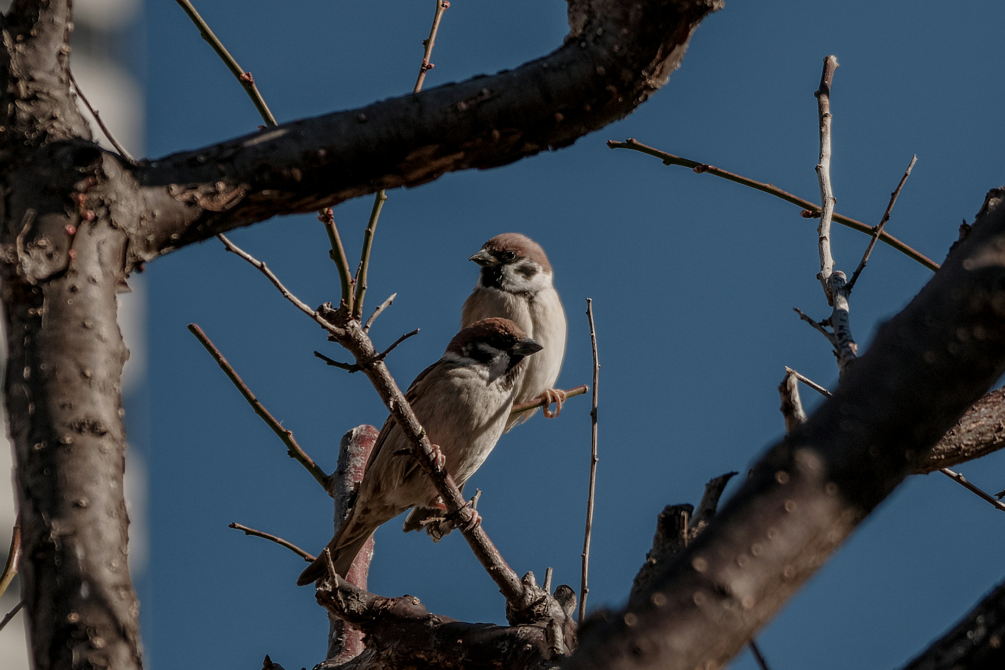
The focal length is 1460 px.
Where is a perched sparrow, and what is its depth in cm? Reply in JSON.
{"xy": [447, 423], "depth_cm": 58.2}
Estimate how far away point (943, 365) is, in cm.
30.6
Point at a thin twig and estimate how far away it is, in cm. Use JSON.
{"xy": [776, 192], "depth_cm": 46.8}
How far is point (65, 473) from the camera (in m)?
0.33
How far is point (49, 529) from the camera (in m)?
0.33
